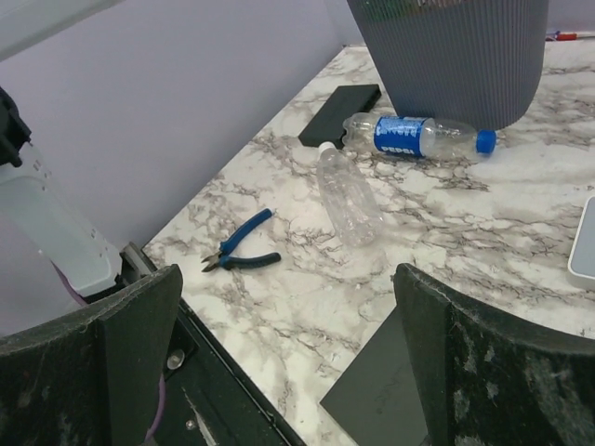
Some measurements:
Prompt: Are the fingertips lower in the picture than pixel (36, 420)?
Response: No.

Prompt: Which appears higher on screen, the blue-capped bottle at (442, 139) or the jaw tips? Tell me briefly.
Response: In the image, the blue-capped bottle at (442, 139) appears higher than the jaw tips.

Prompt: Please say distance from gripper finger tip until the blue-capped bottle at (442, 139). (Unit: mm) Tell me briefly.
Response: Approximately 442 mm.

